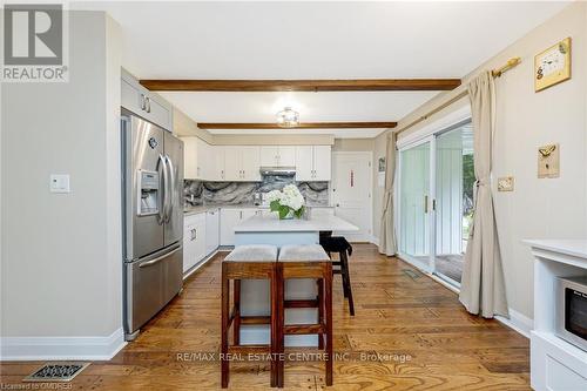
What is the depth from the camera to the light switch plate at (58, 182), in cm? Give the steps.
Opposite edges: (49, 183), (70, 183)
Real size across the line of sight ≈ 14.8 cm
Size in the image = 70 - 49 = 21 px
Focal length ≈ 290 px
Distance = focal length * real size / size in the image = 290 * 14.8 / 21 = 204.4 cm
